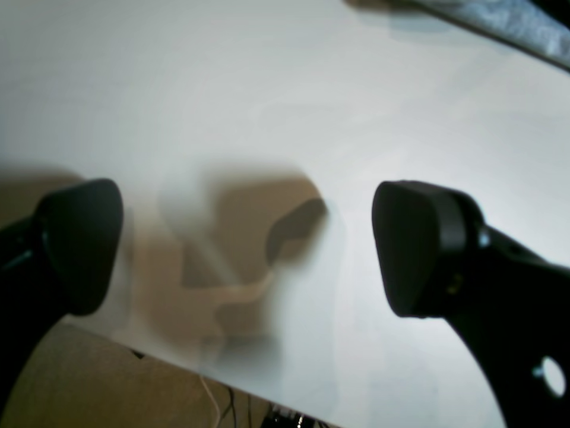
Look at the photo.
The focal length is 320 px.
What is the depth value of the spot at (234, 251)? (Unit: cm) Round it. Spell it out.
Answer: fourteen centimetres
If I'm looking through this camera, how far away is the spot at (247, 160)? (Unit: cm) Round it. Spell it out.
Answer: fourteen centimetres
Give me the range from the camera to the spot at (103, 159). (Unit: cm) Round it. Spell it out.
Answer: thirteen centimetres
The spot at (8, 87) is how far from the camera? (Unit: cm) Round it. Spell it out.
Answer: thirteen centimetres
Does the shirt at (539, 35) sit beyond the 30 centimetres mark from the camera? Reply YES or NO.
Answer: NO
